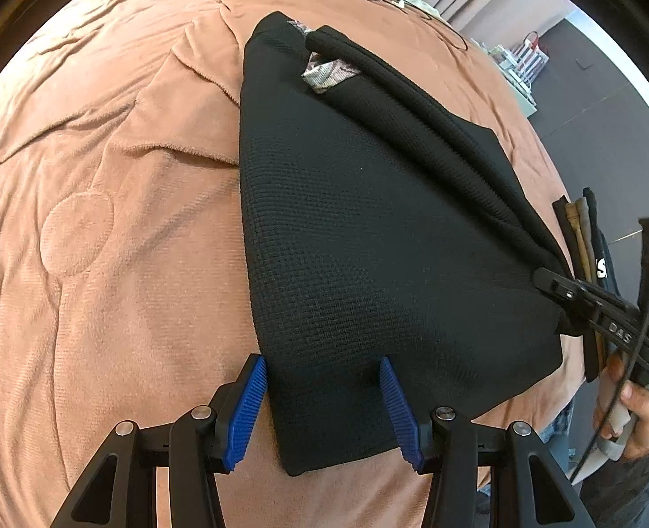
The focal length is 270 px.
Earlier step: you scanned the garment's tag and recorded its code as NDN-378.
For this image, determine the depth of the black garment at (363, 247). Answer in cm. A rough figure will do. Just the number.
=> 13
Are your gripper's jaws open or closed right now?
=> The gripper is open.
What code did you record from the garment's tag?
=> NDN-378
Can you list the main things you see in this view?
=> Black garment, peach bedding, grippers, stacked clothes, a hand
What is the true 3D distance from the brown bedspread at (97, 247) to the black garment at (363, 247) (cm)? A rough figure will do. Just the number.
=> 13
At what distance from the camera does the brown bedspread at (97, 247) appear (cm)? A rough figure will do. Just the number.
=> 10
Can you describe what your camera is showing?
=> A black textured garment lies partly folded on peach-coloured bedding, with blue-padded gripper jaws in front and a hand holding another device at the right.
